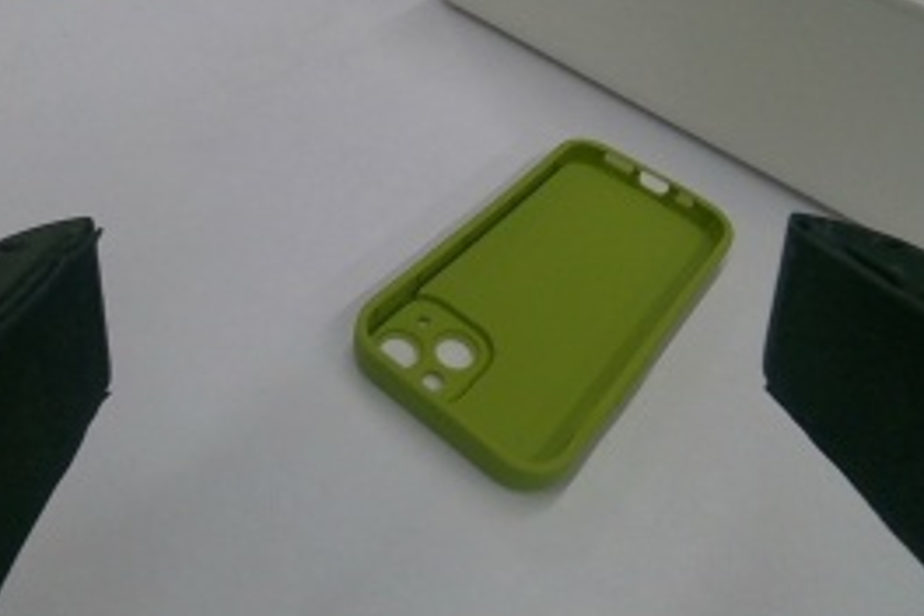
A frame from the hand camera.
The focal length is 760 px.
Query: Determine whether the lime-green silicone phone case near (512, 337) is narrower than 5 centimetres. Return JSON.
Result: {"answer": false}
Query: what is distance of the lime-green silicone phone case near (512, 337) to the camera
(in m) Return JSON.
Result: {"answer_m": 0.247}
